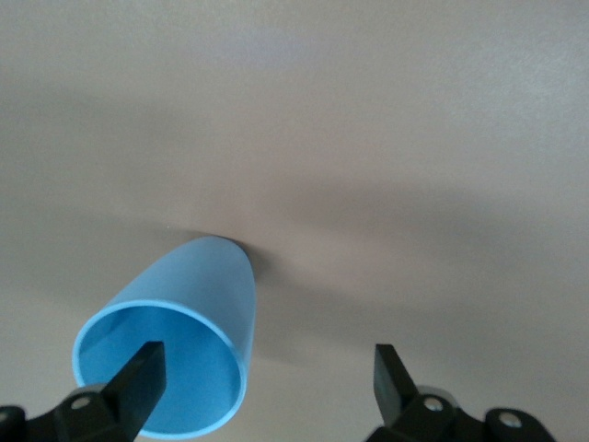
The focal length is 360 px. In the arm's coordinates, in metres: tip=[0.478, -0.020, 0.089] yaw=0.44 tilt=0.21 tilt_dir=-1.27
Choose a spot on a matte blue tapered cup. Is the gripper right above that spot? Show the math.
Matte blue tapered cup: at (190, 301)
Where the gripper would land: (283, 266)
Error right in the image ≈ -0.033 m
Error up in the image ≈ 0.031 m (as if seen from straight overhead; perspective puts the point's pixel below the landing spot)
Image right, in the arm's axes = (cos(yaw), sin(yaw)) = (cos(0.44), sin(0.44)) = (0.905, 0.426)
Image up, in the arm's axes = (-sin(yaw), cos(yaw)) = (-0.426, 0.905)
Move = error right × image right + error up × image up = -0.033 × (0.905, 0.426) + 0.031 × (-0.426, 0.905) = (-0.043, 0.014) m
Goal = tip + move = (0.478, -0.020) + (-0.043, 0.014) = (0.435, -0.006) m
Length of the move = √((-0.043)² + 0.014²) = 0.045 m
Lined up (within 0.02 m)? 0.045 ≥ 0.02, so no
